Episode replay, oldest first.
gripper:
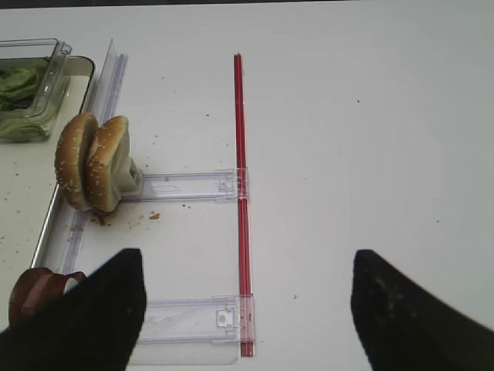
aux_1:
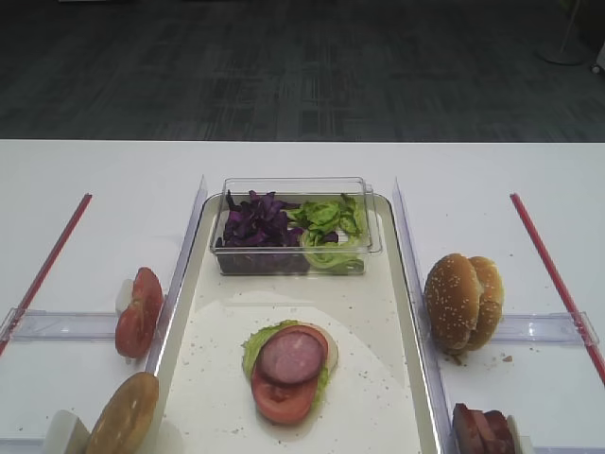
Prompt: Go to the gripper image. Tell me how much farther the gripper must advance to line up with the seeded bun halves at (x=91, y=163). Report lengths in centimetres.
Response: 20.9

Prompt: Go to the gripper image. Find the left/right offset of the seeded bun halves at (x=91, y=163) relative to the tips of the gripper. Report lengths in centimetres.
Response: 13.5 left

